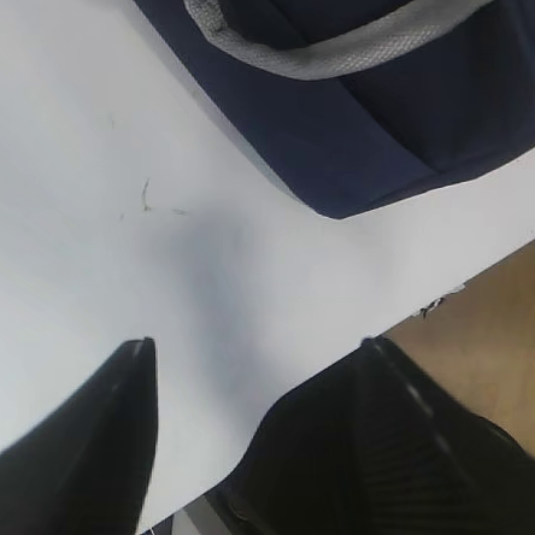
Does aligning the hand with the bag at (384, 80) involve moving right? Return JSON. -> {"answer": true}
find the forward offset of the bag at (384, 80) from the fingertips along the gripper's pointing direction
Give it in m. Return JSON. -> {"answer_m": 0.155}
